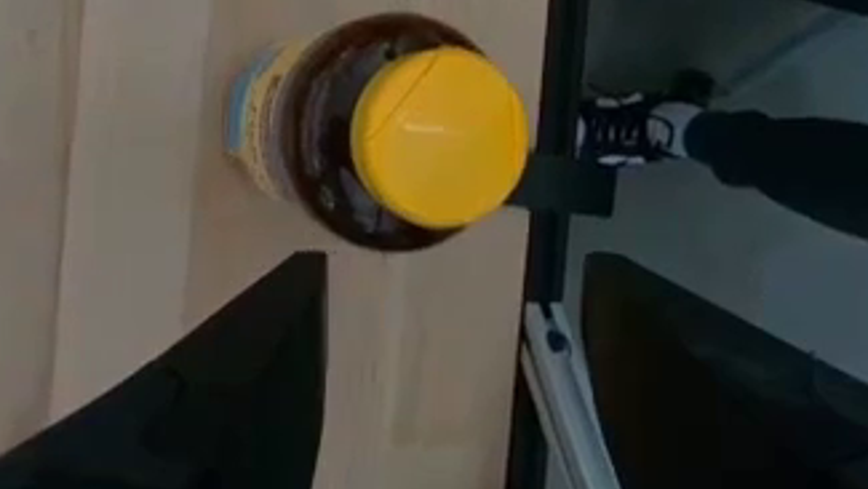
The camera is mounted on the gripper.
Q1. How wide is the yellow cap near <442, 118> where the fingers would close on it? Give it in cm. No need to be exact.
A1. 5 cm

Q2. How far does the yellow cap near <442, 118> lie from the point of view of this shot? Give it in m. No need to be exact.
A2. 0.23 m

